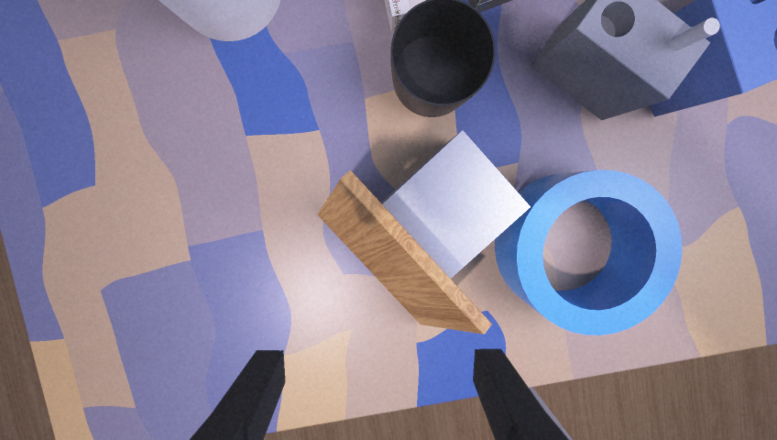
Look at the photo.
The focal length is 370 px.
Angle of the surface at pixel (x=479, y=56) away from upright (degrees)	3
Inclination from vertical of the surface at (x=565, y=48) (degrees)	0
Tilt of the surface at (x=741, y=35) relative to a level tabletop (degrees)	0
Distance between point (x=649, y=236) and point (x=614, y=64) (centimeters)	11.5
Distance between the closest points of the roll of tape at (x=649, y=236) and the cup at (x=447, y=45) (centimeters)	7.8
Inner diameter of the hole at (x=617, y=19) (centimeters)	2.0
